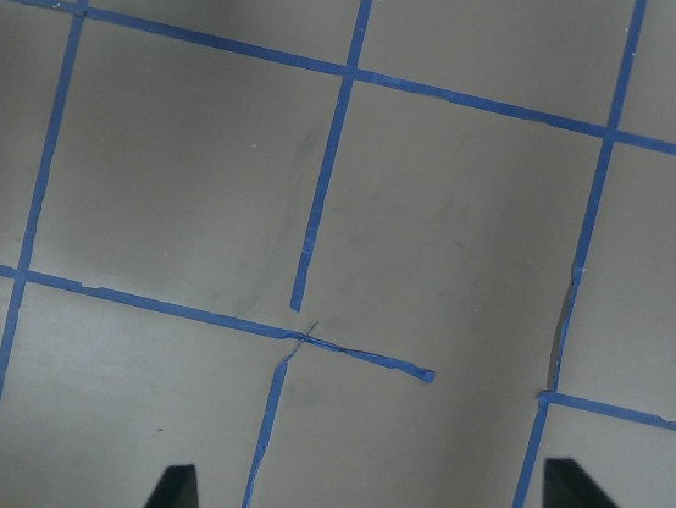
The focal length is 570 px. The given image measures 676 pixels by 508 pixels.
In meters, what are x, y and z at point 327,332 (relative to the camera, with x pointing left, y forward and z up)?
(0.009, 0.506, -0.071)

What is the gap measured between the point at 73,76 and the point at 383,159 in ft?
0.93

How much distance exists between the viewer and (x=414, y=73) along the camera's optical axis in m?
0.51

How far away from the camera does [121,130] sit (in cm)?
49.8

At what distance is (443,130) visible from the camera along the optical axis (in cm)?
50.6

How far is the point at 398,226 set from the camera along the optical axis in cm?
50.7

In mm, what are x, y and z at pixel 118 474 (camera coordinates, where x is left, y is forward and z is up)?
(199, 504, -200)

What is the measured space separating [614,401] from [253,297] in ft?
1.11

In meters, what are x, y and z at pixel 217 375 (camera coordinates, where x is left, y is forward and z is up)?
(0.108, 0.505, -0.109)

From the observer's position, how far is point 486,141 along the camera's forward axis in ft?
1.66

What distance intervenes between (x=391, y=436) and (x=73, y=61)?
0.44 meters

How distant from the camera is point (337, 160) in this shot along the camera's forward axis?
504mm

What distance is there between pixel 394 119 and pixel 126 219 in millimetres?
254

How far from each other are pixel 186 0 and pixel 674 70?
43.4cm

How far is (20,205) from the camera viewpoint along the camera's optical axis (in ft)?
1.63

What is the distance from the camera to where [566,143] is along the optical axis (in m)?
0.51

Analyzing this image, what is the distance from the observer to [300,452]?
0.51m

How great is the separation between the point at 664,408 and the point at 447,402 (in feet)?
0.65
